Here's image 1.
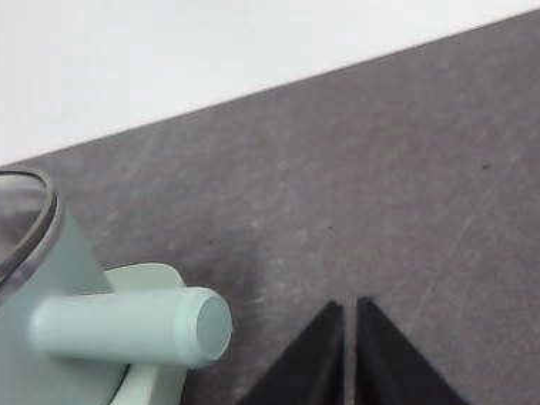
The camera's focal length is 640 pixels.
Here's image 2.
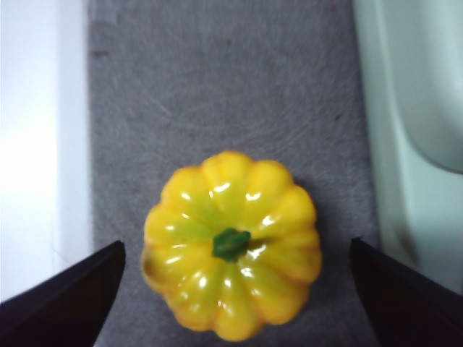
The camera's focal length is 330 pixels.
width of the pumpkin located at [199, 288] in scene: 7.1 centimetres
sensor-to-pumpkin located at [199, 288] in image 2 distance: 11.8 centimetres
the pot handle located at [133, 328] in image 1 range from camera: 25.6 centimetres
